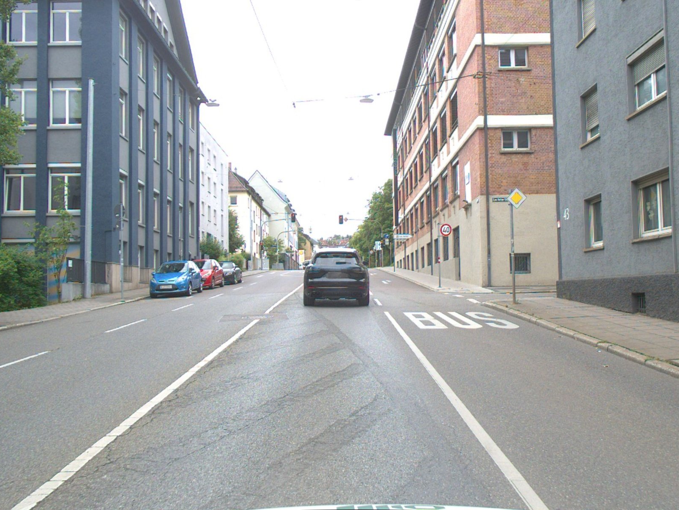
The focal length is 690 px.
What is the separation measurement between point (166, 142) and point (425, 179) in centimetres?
1966

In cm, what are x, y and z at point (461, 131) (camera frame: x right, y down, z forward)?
(652, -627, 3626)

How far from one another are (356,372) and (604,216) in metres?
10.3

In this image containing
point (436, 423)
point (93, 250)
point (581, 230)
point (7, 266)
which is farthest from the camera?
point (93, 250)

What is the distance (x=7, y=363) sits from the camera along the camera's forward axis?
433 inches

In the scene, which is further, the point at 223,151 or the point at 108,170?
the point at 223,151

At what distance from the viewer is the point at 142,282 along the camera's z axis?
35669mm

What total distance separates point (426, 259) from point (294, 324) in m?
37.4

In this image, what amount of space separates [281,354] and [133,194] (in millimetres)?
25990

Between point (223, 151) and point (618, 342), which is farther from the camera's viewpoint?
point (223, 151)

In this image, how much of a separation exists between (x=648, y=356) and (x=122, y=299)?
72.3 feet

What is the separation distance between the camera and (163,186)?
4054cm

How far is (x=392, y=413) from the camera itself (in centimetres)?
669

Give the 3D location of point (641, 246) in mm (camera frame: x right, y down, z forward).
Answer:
(6590, -181, 14792)

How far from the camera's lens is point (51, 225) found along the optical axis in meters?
31.5

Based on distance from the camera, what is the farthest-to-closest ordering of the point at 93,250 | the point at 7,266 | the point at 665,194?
the point at 93,250
the point at 7,266
the point at 665,194

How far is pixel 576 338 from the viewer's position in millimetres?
12353

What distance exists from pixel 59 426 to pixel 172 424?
1.07 metres

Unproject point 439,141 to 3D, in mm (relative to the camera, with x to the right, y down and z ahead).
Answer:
(6454, -6951, 44047)

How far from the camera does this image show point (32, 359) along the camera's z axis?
36.9 ft

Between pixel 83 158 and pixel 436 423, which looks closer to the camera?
pixel 436 423

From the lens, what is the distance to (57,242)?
28053 mm

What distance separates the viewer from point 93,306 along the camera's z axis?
2426cm
